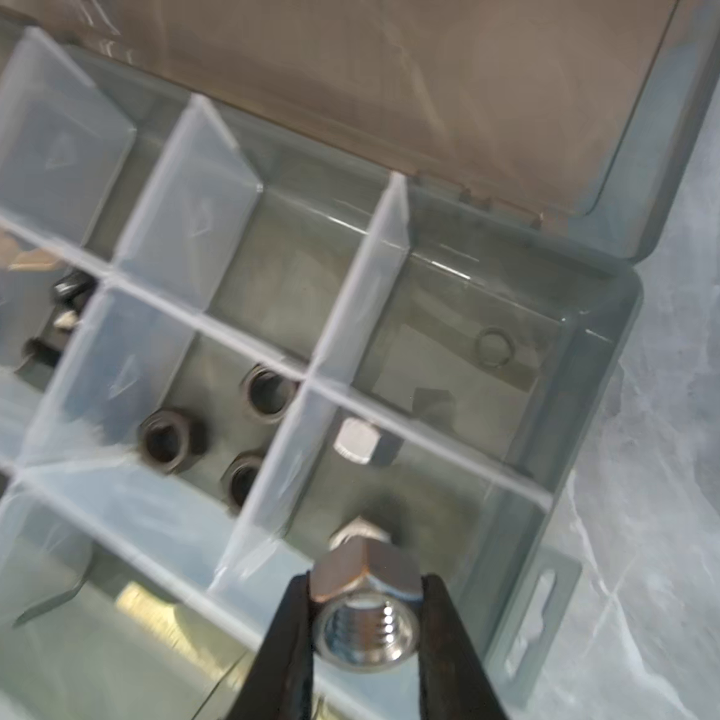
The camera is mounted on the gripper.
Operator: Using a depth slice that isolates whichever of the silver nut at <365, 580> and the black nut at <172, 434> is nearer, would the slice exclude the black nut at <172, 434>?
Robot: yes
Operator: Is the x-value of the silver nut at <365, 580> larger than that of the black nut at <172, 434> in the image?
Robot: yes
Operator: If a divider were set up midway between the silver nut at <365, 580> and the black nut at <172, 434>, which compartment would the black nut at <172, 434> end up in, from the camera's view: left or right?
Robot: left
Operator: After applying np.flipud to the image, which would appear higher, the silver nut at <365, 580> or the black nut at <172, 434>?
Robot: the silver nut
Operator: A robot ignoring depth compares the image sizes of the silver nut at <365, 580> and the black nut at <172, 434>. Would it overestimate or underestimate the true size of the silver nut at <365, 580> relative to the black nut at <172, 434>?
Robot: overestimate
